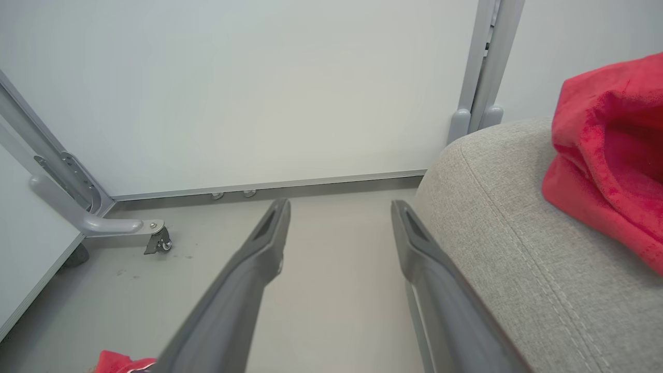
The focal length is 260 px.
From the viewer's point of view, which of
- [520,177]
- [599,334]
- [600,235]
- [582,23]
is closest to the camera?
[599,334]

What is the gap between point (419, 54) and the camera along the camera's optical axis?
1.572ft

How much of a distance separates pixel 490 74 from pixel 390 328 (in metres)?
0.526

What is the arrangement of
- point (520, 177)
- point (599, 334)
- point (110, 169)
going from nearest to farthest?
point (599, 334) < point (520, 177) < point (110, 169)

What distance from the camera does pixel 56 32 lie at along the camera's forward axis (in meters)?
0.440

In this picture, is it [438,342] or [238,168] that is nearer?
[438,342]

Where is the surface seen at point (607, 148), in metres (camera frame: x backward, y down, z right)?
(-0.148, -0.022, 0.169)

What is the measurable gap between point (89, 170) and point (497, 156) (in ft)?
2.967

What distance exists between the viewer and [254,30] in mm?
451

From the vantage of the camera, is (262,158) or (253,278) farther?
(262,158)

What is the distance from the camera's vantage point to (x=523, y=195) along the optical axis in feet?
0.693

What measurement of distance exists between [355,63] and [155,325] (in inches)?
25.97

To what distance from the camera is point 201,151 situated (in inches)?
24.34

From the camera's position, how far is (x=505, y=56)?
479 millimetres

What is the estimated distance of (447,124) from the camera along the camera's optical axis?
571 millimetres

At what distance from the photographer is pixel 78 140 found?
59.2 centimetres

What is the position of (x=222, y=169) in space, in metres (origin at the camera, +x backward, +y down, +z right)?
(-0.654, -0.039, -0.280)

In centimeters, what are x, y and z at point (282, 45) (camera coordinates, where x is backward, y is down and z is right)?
(-46.9, -25.9, -9.1)

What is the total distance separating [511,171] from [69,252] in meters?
0.876

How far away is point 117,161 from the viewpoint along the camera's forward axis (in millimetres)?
633

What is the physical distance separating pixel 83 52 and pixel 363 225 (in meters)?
0.689

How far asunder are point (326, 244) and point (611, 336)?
50.7 cm

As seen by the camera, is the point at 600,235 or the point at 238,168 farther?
the point at 238,168
